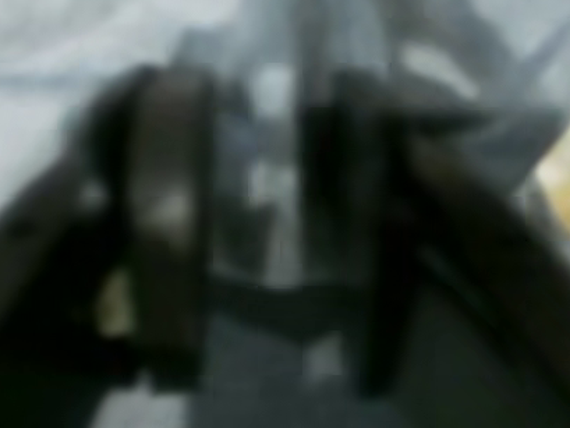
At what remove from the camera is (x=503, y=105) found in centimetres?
16.4

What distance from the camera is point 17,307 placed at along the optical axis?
2.94 inches

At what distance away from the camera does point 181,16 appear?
0.462 feet

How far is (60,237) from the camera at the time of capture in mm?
84
